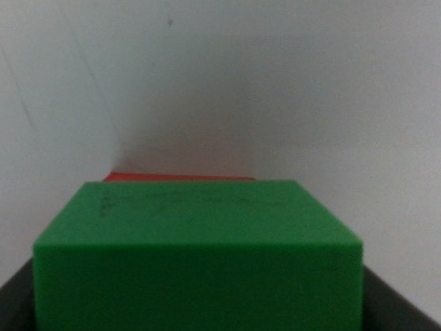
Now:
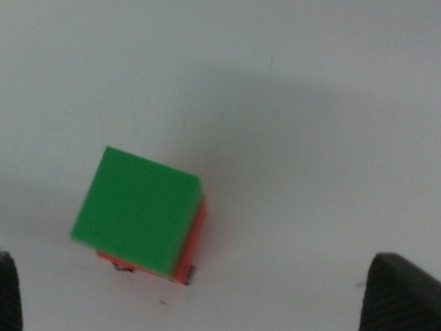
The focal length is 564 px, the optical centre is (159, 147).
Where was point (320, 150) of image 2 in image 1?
out of view
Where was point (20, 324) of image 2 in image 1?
on the gripper
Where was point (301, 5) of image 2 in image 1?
out of view
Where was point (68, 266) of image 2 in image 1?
out of view
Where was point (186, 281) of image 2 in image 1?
hidden
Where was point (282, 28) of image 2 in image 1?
out of view
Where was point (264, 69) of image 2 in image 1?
out of view
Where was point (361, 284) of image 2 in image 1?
out of view
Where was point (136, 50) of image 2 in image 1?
out of view
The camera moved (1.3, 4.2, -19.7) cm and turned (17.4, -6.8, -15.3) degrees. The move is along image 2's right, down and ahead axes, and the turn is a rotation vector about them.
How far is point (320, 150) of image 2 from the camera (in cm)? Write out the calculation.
In image 1: out of view, so can't triangulate
Depth by eye ≈ 37.7 cm
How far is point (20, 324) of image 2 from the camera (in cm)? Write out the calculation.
In image 1: it moves with the camera, so can't triangulate
Depth by eye ≈ 12.0 cm
